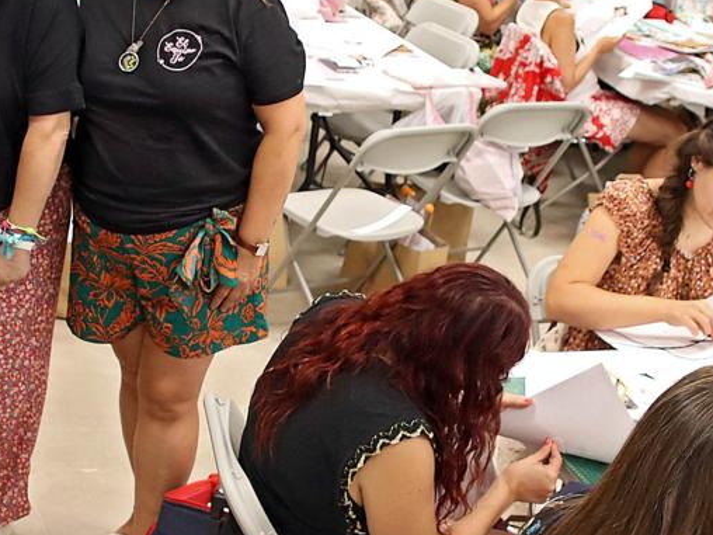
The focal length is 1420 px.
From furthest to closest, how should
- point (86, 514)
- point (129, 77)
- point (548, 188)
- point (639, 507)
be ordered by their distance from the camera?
point (548, 188), point (86, 514), point (129, 77), point (639, 507)

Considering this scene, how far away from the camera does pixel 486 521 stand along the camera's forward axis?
2.51m

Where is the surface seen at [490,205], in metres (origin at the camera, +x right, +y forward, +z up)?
(0.50, 5.26, 0.23)

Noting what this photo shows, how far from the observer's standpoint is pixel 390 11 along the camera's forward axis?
682cm

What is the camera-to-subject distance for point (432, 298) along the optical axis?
2.29 meters

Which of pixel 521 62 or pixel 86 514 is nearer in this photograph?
pixel 86 514

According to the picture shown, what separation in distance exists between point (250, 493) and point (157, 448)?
0.94 metres

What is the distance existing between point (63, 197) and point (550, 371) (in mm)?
1147

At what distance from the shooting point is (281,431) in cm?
241

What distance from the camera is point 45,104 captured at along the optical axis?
2.96m

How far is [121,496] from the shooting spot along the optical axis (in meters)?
3.86

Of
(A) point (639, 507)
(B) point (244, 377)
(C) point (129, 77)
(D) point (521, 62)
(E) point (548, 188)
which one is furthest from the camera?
(E) point (548, 188)

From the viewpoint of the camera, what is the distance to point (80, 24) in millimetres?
3034

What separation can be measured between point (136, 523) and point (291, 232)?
7.72 feet

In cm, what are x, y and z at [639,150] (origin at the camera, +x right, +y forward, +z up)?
(135, 678, 56)

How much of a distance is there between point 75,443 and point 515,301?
7.03 ft

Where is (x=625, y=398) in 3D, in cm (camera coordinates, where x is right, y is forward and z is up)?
(58, 306, -28)

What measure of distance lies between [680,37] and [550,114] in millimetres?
2086

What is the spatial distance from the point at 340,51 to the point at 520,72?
28.8 inches

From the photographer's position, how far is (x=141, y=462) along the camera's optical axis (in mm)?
3394

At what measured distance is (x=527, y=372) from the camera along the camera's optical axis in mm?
2978

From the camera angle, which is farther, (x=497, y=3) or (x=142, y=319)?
(x=497, y=3)

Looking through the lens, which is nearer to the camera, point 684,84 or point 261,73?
point 261,73
